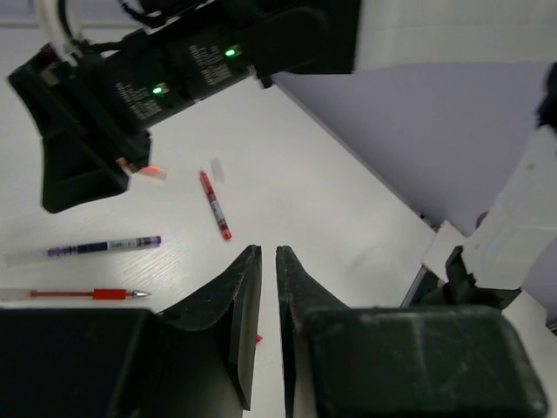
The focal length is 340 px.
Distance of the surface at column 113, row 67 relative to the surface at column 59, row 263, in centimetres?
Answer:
21.2 centimetres
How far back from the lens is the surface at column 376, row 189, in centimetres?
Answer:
70.3 centimetres
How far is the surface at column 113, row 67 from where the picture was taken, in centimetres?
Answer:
22.2 centimetres
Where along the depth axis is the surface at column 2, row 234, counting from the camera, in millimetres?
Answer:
324 millimetres
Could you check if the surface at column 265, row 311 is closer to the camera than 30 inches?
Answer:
Yep
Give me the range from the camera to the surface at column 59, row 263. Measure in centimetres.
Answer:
33.3 centimetres
